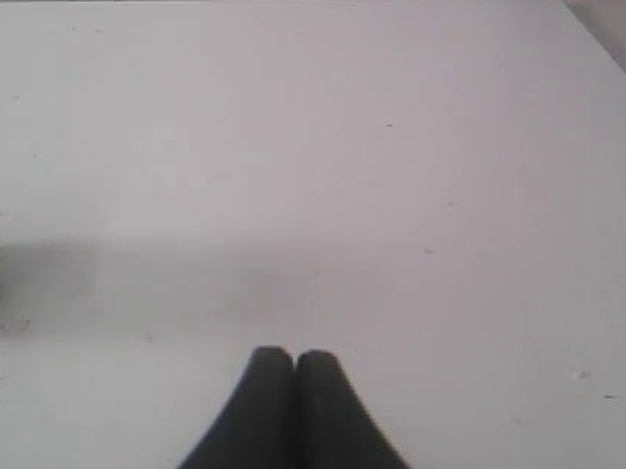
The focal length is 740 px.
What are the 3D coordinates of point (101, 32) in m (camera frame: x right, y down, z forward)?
(-0.194, -0.185, 0.672)

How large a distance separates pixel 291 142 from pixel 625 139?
22.4 cm

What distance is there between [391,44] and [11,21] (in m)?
0.361

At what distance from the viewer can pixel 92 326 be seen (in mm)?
372

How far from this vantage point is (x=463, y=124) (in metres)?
0.526

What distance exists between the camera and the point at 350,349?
35.7 cm

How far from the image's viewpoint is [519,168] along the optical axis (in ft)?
1.578

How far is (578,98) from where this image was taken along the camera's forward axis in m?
0.554

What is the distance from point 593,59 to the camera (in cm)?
61.0

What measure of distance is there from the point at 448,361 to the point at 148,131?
0.930 ft

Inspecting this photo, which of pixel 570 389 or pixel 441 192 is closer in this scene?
pixel 570 389

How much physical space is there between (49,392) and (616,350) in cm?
26.1

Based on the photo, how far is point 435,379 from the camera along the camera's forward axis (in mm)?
342

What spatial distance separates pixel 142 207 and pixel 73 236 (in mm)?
45

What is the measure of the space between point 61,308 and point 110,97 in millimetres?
236

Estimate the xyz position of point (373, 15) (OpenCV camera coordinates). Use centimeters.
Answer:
(5.7, -20.6, 69.5)

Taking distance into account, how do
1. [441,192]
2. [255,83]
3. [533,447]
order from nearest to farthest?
[533,447], [441,192], [255,83]

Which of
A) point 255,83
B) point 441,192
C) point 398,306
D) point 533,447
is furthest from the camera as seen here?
point 255,83

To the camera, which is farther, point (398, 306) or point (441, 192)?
point (441, 192)

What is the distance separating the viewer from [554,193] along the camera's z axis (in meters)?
0.457

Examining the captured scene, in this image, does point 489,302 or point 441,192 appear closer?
point 489,302

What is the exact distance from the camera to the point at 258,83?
58.3cm

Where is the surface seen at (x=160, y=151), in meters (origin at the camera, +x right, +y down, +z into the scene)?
(-0.104, -0.057, 0.504)
